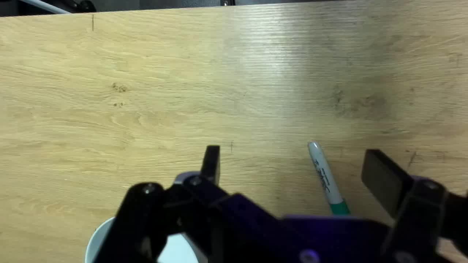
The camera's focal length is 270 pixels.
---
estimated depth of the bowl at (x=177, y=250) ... 42.3 cm
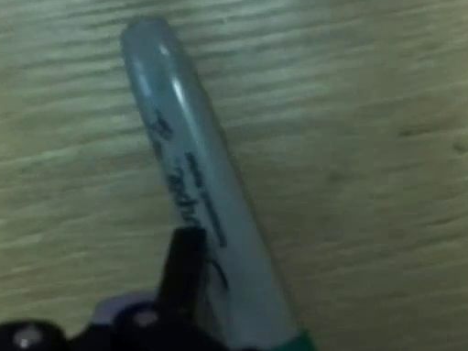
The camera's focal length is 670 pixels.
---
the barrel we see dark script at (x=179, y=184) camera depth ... 16.4 cm
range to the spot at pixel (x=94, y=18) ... 18.2 cm
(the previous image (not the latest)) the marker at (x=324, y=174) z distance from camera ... 35.6 cm
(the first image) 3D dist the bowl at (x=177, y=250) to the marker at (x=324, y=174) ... 25.5 cm
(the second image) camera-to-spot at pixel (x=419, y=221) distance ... 17.8 cm
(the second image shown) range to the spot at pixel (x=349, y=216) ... 17.8 cm
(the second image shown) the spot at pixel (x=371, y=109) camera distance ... 18.1 cm
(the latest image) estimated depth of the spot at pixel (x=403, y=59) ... 18.2 cm
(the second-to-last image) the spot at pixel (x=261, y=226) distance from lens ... 8.3 cm
